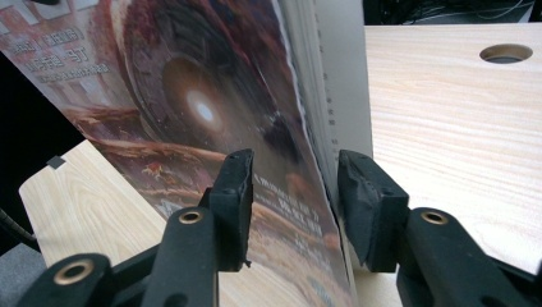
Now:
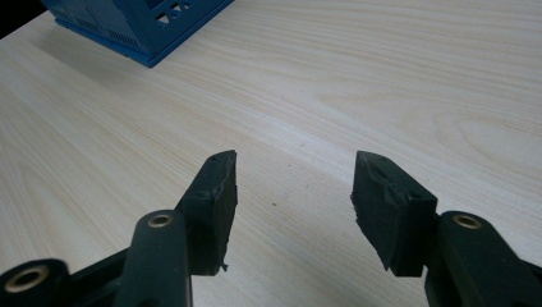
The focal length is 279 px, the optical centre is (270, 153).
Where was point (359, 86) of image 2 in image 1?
hidden
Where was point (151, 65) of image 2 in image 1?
hidden
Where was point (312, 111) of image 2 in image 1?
hidden
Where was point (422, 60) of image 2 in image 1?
[440, 167]
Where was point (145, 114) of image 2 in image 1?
hidden
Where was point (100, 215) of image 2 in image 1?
hidden
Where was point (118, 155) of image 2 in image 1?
hidden
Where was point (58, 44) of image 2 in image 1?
hidden
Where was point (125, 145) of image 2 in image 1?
hidden
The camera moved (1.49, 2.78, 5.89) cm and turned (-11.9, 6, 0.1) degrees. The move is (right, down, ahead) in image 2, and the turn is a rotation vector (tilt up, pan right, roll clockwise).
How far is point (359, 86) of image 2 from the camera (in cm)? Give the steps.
In image 1: hidden, so can't triangulate
Estimated depth ≈ 20.3 cm
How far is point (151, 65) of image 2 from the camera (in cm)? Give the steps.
In image 1: hidden, so can't triangulate
Estimated depth ≈ 27.4 cm
